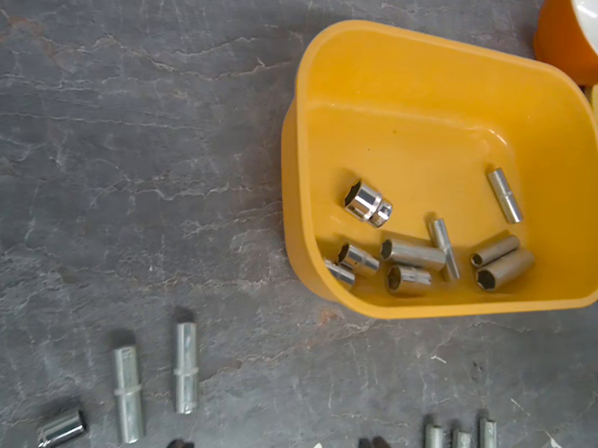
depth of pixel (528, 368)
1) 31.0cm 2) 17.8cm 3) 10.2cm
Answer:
1
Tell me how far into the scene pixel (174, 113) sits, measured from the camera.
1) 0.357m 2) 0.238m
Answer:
2
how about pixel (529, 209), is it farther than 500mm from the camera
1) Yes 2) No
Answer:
2
